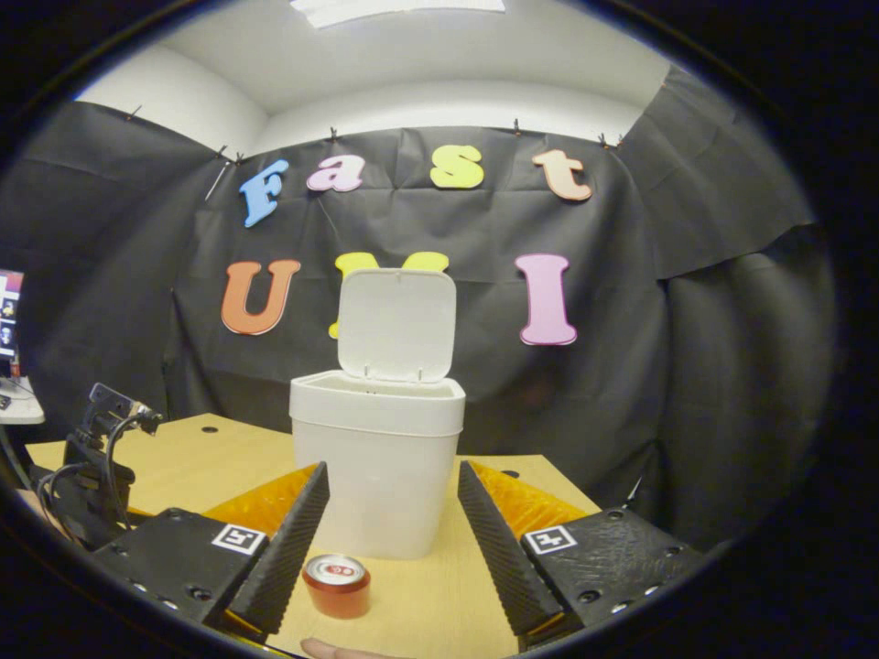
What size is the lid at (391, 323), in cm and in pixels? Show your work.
Physical size ≈ 19.1 cm
Edges: (339, 320), (454, 328)
Apparent size = √((454 − 339)² + (328 − 320)²) = 115 px
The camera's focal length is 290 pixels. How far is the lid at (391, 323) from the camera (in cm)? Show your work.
Depth = focal length × physical size / apparent size = 290 × 19.1 / 115 = 48.2 cm
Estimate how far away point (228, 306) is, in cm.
94.0
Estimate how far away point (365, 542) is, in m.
0.292
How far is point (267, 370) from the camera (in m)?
0.891
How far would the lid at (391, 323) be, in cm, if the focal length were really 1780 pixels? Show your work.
Depth = focal length × physical size / apparent size = 1780 × 19.1 / 115 = 295.6 cm
